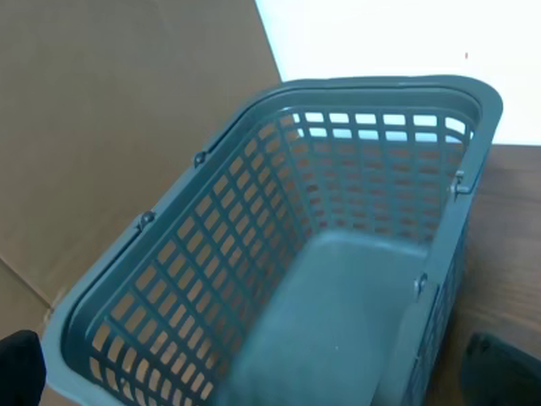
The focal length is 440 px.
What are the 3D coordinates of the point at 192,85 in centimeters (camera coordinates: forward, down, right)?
(67.7, -18.2, -12.2)

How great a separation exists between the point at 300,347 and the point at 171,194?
0.901ft

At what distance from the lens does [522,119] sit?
0.728 meters

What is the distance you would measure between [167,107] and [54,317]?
0.359 meters

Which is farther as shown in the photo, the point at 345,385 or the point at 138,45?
the point at 138,45

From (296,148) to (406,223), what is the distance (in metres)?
0.187

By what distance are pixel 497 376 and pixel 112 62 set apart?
22.46 inches

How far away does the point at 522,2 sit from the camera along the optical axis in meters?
0.619

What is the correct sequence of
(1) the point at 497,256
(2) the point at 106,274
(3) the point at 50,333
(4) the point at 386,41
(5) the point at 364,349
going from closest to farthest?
1. (3) the point at 50,333
2. (2) the point at 106,274
3. (5) the point at 364,349
4. (1) the point at 497,256
5. (4) the point at 386,41

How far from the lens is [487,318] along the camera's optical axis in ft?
1.816

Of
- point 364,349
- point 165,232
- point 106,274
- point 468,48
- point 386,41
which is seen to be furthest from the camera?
point 386,41

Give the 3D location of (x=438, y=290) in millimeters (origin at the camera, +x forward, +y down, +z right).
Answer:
(294, 57, 110)

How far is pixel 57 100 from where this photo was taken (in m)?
0.498

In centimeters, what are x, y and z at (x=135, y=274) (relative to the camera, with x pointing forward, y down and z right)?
(42.6, 7.0, -13.3)

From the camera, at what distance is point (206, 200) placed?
1.701ft

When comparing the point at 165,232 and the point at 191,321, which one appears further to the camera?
the point at 191,321

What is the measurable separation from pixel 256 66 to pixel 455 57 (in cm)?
33.4

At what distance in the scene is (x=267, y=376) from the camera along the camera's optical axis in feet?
1.862

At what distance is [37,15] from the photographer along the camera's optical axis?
46.7cm

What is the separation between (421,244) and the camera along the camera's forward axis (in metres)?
0.633

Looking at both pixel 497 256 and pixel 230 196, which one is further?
pixel 497 256

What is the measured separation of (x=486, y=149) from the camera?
1.216 ft

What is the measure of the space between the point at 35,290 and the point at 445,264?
1.467 ft
